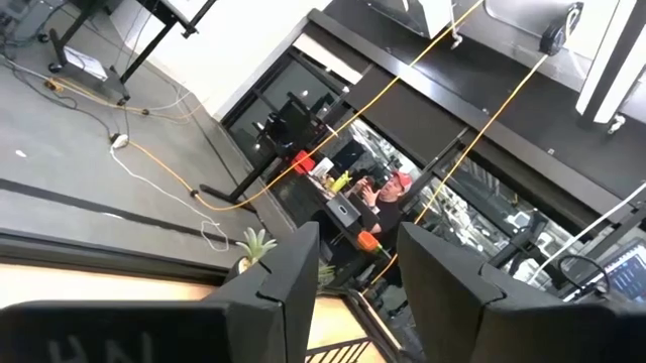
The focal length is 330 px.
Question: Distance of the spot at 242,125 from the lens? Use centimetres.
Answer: approx. 376.1 centimetres

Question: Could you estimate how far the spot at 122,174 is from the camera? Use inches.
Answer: approx. 77.2 inches

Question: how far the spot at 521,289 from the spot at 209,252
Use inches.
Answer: approx. 85.5 inches

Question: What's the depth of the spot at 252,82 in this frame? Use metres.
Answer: approx. 3.804 metres

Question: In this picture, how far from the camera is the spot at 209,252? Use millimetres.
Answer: approx. 2050 millimetres

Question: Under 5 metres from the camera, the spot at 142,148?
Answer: yep

